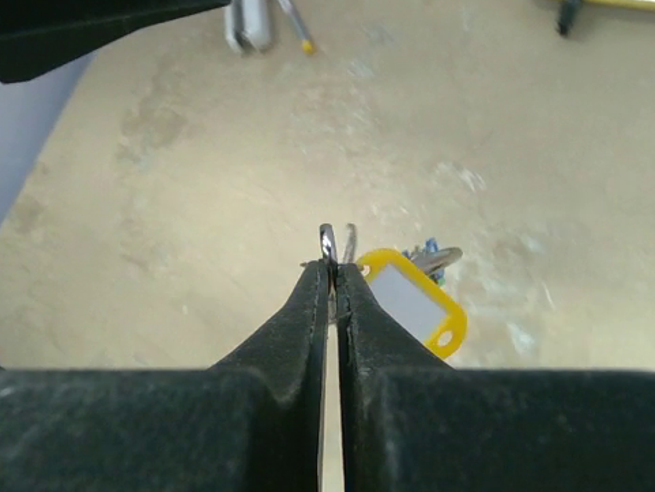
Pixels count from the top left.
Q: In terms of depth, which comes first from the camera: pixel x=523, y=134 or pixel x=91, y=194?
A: pixel x=523, y=134
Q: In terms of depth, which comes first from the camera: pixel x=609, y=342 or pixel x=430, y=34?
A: pixel x=609, y=342
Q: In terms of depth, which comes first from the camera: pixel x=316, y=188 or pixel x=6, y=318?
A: pixel x=316, y=188
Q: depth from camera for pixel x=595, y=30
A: 16.9 inches
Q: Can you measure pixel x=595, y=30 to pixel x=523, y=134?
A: 4.3 inches
